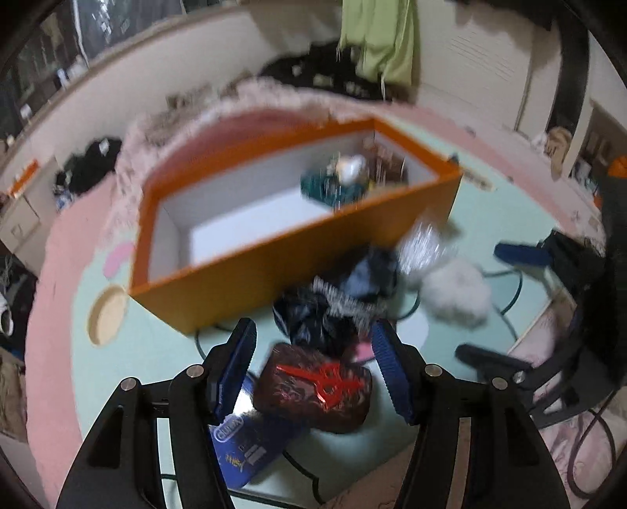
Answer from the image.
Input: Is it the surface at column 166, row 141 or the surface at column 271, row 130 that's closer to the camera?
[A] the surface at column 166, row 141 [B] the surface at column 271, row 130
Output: [B]
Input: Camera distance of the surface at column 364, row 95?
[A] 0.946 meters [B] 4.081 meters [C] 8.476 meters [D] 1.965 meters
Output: [A]
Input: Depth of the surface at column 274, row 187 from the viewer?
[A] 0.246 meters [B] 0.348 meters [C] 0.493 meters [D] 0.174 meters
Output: [A]
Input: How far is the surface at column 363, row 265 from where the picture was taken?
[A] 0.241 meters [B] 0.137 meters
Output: [B]
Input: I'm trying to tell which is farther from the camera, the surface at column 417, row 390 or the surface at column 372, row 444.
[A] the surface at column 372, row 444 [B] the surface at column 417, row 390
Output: [A]
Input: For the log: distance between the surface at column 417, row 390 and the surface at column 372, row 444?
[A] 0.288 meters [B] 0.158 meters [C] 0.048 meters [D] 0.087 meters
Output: [D]
